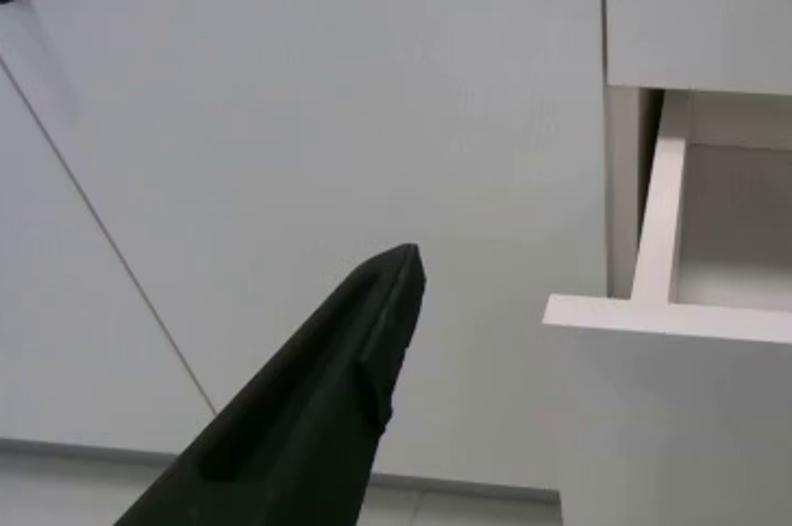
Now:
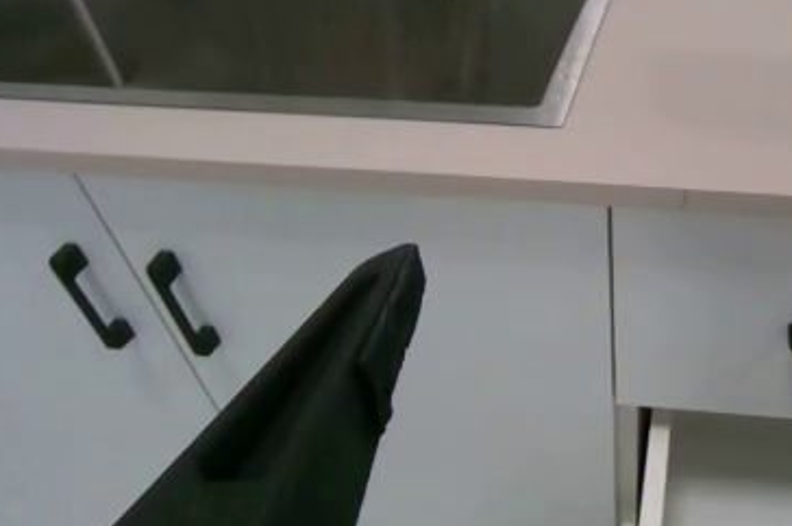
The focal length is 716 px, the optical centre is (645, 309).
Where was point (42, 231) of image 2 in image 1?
out of view
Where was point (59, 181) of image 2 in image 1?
out of view
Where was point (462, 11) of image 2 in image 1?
out of view
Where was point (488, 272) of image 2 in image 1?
out of view
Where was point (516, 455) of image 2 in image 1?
[468, 195]
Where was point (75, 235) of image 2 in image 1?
out of view
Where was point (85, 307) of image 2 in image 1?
out of view
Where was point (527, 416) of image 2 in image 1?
[480, 114]
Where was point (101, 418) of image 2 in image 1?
out of view
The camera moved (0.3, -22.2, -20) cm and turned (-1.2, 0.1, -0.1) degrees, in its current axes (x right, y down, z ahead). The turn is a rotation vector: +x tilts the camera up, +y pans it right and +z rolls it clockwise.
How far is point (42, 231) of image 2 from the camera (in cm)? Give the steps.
In image 1: out of view, so can't triangulate
Depth by eye ≈ 54.3 cm
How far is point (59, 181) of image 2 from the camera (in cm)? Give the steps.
In image 1: out of view, so can't triangulate
Depth by eye ≈ 50.9 cm
